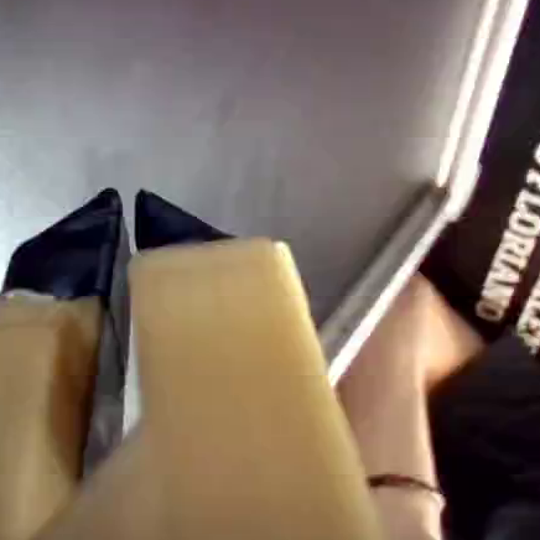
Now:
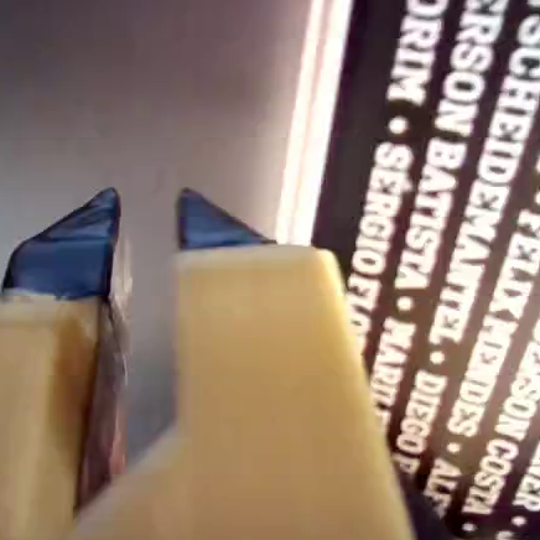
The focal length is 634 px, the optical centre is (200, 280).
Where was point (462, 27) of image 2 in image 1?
out of view
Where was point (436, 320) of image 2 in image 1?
out of view
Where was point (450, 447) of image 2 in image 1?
out of view
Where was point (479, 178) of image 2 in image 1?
out of view
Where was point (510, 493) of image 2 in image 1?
out of view
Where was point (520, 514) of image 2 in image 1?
out of view
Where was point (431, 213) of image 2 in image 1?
out of view
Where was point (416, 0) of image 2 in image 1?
out of view
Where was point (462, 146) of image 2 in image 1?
out of view
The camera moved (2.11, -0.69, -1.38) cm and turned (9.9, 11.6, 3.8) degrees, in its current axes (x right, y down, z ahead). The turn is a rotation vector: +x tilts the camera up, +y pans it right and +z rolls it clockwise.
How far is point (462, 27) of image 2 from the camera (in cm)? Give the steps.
Same point in image 1: out of view, so can't triangulate
Estimated depth ≈ 49.6 cm
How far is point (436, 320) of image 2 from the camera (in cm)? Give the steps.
Same point in image 1: out of view, so can't triangulate
Estimated depth ≈ 61.9 cm
